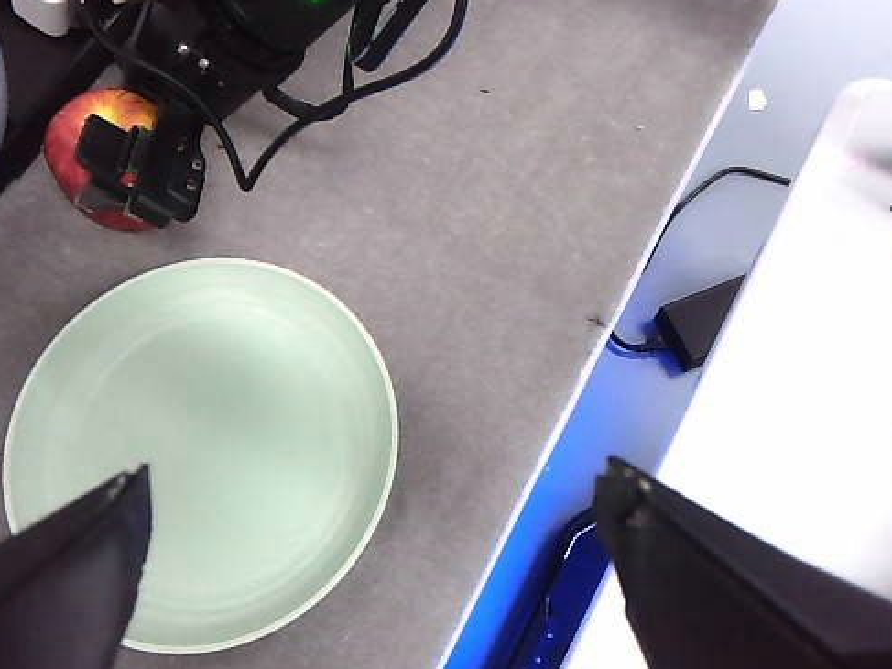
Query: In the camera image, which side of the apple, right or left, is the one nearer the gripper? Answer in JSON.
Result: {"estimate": "right"}
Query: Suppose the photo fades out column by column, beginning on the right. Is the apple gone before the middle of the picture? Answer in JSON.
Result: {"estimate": "no"}
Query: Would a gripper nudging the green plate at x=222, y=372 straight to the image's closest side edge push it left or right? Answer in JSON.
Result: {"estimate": "left"}
